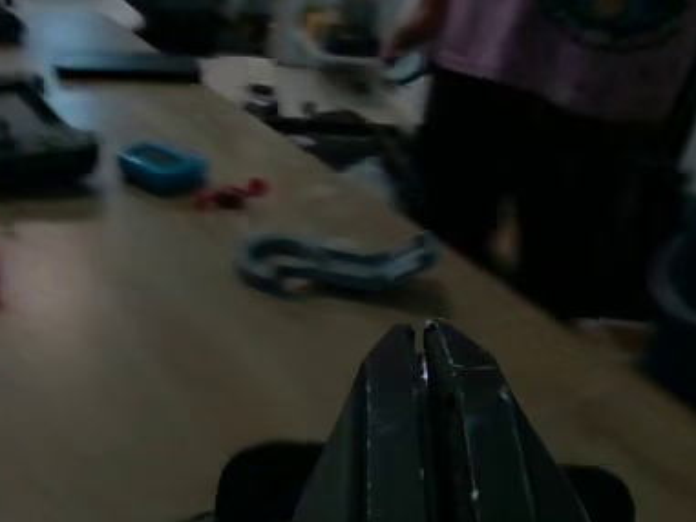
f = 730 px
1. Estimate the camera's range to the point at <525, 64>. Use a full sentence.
Measured from the camera, the point at <525, 64> is 95.4 centimeters away.
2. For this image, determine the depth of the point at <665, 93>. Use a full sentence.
As far as I can tell, the point at <665, 93> is 94.7 centimeters from the camera.
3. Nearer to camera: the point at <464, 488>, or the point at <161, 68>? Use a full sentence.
Comparing the point at <464, 488> and the point at <161, 68>, the smaller distance from the camera belongs to the point at <464, 488>.
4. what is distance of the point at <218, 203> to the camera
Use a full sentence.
Seen from the camera, the point at <218, 203> lies at a depth of 60.1 centimeters.
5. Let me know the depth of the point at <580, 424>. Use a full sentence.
Along the camera's viewing axis, the point at <580, 424> is 41.3 centimeters out.
